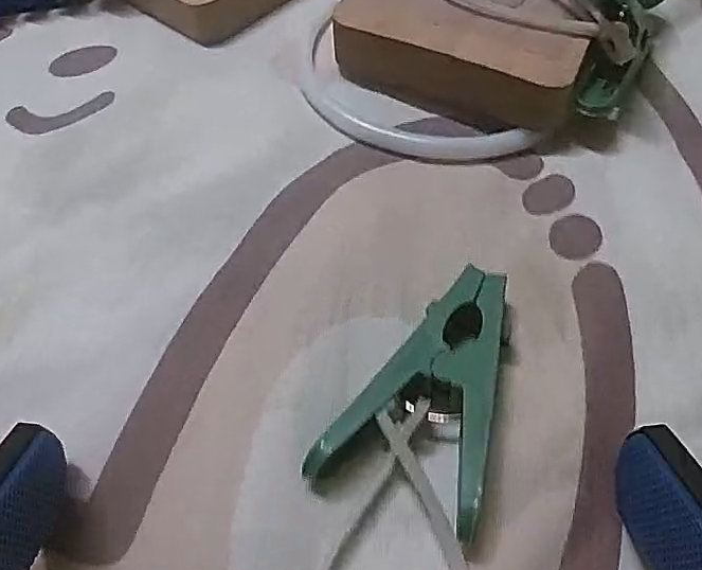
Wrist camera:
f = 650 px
At which pixel can you see a green clothes peg, and how far away, in millimetres?
Answer:
column 483, row 398, 111 millimeters
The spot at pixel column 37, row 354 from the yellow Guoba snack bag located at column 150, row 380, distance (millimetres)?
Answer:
Not in this picture.
Say the depth of the spot at pixel column 676, row 505. Report lengths in millimetres.
Answer:
85
